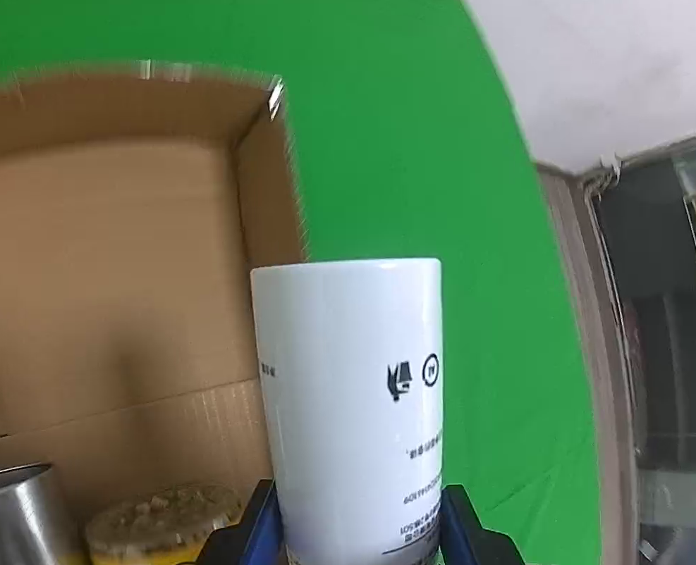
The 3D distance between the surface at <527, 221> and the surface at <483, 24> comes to 0.686 m.
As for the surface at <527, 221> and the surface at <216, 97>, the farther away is the surface at <527, 221>.
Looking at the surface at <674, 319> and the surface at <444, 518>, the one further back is the surface at <674, 319>.
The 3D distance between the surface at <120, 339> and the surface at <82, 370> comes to 0.026 m.
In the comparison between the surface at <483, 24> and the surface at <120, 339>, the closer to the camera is the surface at <120, 339>.
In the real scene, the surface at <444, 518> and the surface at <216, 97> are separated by 0.229 m, point to point.
